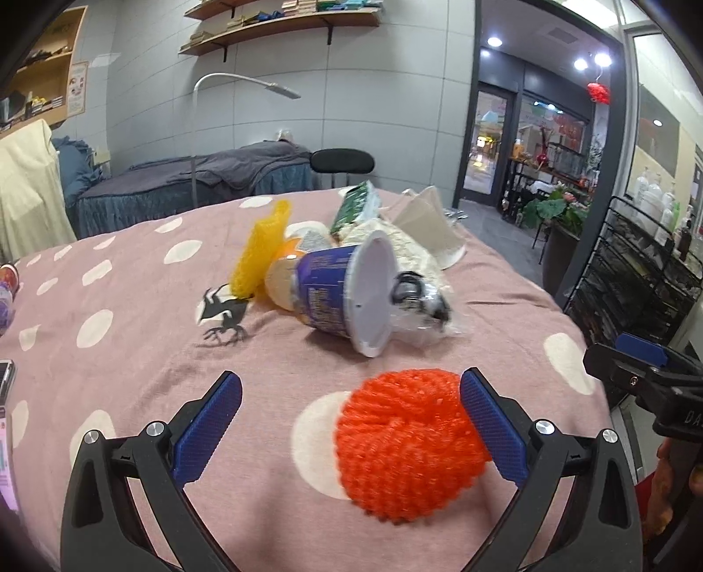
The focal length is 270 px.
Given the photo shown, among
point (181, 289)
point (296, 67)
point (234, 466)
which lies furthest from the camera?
point (296, 67)

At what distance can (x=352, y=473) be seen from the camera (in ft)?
0.358

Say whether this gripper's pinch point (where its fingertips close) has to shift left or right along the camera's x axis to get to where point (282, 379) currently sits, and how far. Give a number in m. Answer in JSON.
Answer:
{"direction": "left", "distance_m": 0.048}

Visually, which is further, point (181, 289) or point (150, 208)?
point (150, 208)

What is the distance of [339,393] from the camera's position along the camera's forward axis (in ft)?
0.540

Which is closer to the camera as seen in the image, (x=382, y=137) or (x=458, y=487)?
(x=458, y=487)

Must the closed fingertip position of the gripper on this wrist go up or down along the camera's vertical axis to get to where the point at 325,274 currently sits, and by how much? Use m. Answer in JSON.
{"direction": "up", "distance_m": 0.048}

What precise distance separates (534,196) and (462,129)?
2.635m

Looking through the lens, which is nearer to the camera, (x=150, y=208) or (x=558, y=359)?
(x=558, y=359)

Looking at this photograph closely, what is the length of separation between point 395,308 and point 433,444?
0.105m

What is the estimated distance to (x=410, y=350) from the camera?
0.657 ft

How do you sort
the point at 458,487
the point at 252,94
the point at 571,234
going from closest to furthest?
the point at 458,487, the point at 252,94, the point at 571,234

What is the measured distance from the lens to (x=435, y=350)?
0.653 ft

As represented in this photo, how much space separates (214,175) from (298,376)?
2.761ft

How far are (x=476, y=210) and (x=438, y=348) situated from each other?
13.620 ft

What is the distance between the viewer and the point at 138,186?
89.8cm

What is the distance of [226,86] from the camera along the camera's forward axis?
1.134 meters

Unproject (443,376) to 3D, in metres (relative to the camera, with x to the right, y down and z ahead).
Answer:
(0.049, 0.043, 0.135)

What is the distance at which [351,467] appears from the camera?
0.363 feet

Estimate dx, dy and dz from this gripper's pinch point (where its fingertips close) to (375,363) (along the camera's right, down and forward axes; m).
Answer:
(0.016, 0.014, 0.059)

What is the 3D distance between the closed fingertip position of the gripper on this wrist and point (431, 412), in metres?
0.046

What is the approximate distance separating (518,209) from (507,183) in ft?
1.782

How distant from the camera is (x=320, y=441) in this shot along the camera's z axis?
0.454 ft

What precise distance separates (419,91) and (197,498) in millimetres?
1480

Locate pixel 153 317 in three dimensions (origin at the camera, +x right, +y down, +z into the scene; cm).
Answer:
(-21.4, 2.4, 23.1)

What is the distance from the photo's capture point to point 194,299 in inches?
10.01

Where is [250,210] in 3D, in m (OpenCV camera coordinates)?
(-0.187, -0.155, 0.450)
